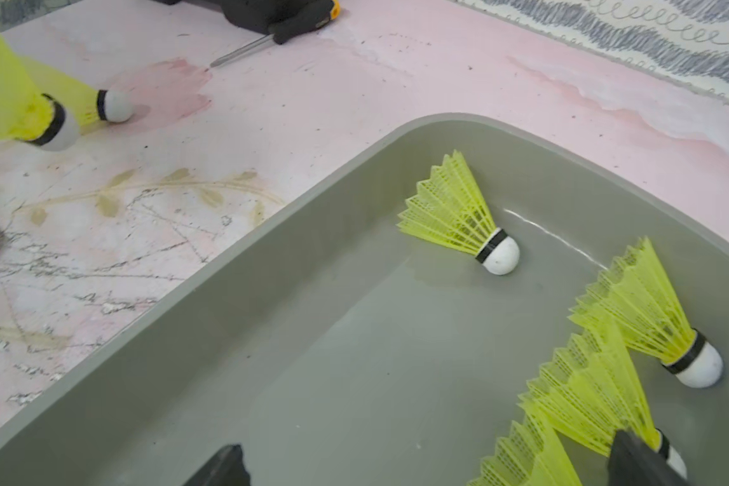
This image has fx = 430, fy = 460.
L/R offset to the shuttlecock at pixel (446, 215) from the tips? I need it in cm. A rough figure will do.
right 1

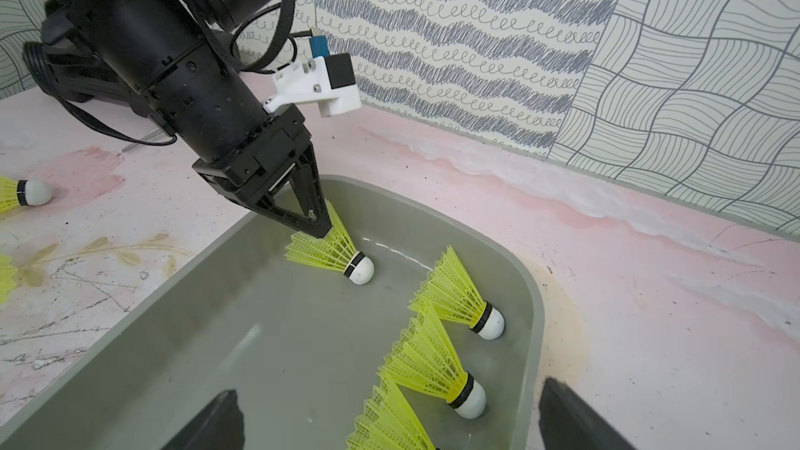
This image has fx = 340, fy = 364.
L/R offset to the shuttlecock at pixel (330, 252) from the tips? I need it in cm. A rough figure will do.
left 6

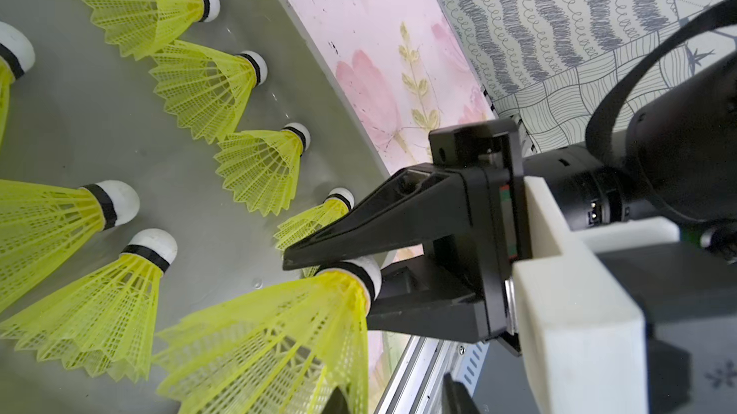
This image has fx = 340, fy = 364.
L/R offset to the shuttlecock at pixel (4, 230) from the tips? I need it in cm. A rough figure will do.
left 17

